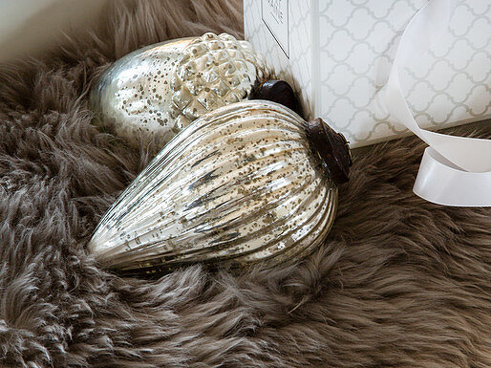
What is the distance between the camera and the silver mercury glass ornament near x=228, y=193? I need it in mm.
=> 562
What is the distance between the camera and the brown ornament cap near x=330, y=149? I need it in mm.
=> 583
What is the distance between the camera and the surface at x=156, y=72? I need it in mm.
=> 619
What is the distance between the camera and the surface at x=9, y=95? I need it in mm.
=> 657
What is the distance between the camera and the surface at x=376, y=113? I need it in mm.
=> 632
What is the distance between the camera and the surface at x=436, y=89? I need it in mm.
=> 632
